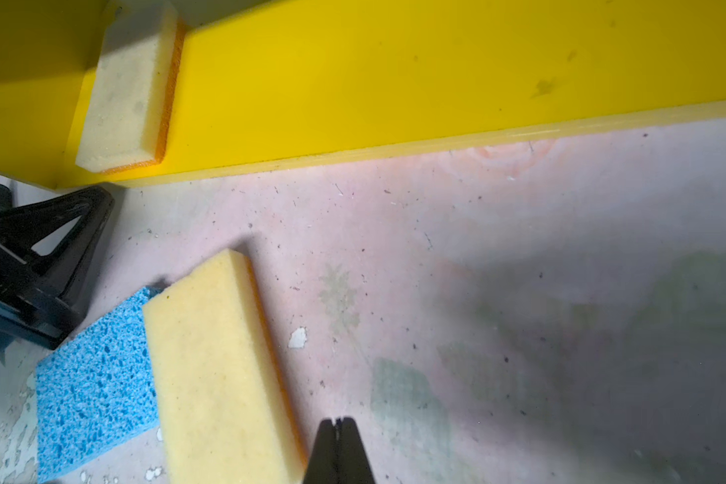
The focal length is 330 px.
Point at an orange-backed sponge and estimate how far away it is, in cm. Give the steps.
Pixel: (139, 62)
Endpoints: (116, 171), (155, 4)
Size in pixels = sqrt((155 - 116)**2 + (171 - 4)**2) = 171 px
Physical size ~ 11.7 cm
Depth = focal length * physical size / size in pixels = 330 * 11.7 / 171 = 22.6 cm
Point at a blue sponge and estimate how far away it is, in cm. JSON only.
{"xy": [96, 405], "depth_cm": 21.3}
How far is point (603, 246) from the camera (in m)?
0.135
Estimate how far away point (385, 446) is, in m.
0.152
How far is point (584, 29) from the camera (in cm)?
14.3
